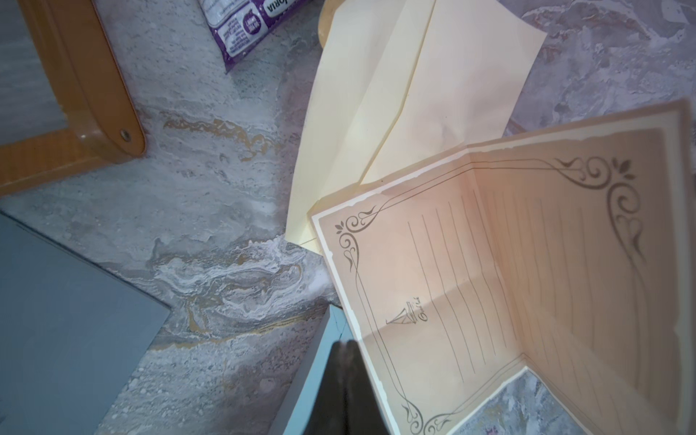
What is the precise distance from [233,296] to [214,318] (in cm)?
1.8

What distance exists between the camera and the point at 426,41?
0.177m

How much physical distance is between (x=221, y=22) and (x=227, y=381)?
0.698 ft

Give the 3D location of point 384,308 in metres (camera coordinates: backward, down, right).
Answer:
(-0.176, 0.064, 0.029)

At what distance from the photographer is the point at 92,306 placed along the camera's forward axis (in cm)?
14.7

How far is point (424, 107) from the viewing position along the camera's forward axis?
0.179 meters

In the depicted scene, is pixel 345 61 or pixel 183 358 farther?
pixel 183 358

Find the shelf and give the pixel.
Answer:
(87,93)

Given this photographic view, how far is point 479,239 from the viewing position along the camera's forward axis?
187 mm

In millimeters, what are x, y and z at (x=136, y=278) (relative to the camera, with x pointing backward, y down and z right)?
(-153, 38, -131)

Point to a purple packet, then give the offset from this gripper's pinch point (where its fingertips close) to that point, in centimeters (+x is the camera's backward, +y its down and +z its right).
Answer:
[245, 33], offset (-5.1, -15.2, -6.0)

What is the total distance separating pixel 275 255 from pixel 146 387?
11.2 centimetres

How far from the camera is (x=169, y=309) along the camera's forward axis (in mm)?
155

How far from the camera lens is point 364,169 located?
6.82 inches

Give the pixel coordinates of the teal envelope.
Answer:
(313,370)

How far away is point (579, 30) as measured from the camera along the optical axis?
0.203 meters

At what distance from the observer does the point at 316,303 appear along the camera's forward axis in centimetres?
17.4

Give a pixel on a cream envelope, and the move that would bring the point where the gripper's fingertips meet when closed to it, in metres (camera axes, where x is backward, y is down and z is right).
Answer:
(357,113), offset (-0.076, -0.116, 0.009)

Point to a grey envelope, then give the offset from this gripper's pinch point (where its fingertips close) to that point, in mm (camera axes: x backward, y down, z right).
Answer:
[67,320], offset (-51, 10, -167)

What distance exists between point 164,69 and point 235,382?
195mm

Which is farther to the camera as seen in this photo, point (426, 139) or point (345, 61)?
point (426, 139)

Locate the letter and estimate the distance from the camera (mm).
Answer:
[432,271], 182 mm
